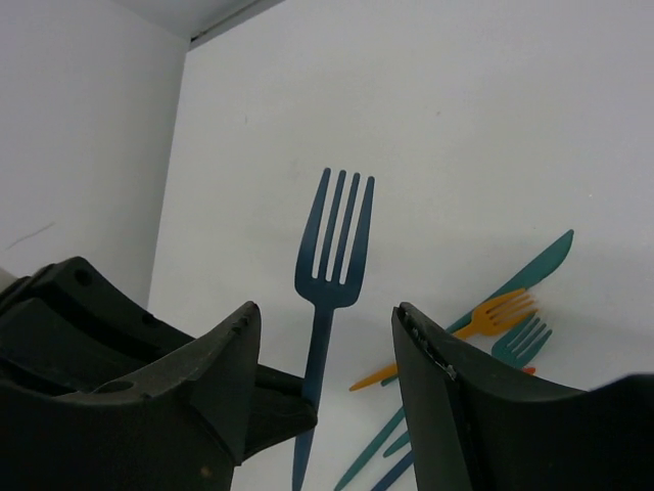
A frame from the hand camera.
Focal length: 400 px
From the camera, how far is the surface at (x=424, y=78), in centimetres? Somewhere near 34.9 centimetres.
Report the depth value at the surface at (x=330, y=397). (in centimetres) About 38.0 centimetres.
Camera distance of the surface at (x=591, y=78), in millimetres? Approximately 259 millimetres.
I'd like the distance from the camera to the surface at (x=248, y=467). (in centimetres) Looks like 45.5 centimetres.
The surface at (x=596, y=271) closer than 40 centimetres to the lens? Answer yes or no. yes
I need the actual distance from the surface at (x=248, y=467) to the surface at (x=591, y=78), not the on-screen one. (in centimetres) They're about 48.8 centimetres apart.
